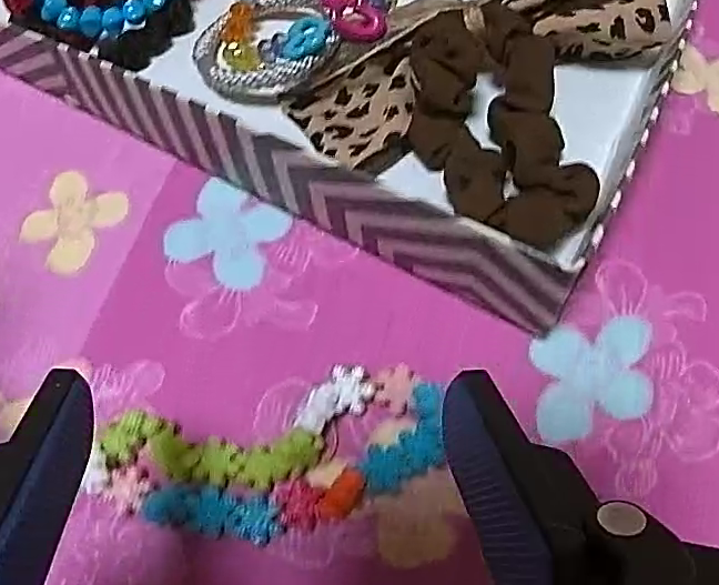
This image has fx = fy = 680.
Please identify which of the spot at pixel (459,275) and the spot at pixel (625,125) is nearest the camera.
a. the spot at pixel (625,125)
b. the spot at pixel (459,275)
b
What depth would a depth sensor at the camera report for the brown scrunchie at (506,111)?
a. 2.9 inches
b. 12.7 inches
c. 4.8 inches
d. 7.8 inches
d
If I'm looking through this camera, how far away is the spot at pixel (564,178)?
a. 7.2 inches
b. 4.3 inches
a
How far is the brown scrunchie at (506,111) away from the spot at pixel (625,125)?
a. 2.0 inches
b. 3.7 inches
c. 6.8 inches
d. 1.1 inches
a
